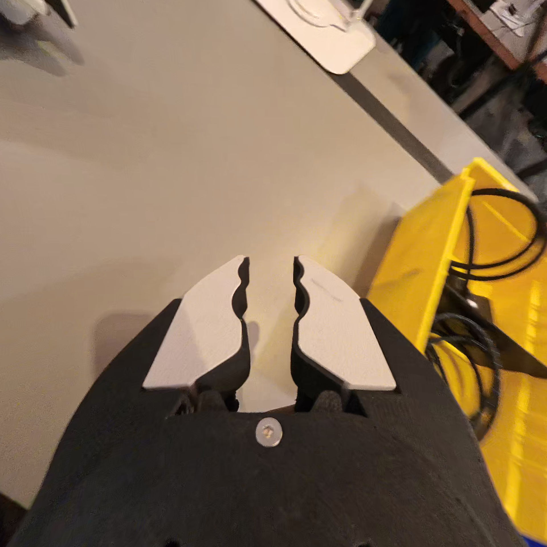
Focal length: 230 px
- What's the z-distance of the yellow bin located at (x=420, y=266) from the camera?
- about 21.8 cm
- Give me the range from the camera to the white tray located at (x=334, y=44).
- about 37.5 cm
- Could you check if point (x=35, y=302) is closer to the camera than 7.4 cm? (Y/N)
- N
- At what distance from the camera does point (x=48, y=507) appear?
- about 4.3 cm
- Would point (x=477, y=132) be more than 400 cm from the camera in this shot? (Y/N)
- N
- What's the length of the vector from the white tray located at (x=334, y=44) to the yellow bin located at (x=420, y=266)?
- about 40.1 cm
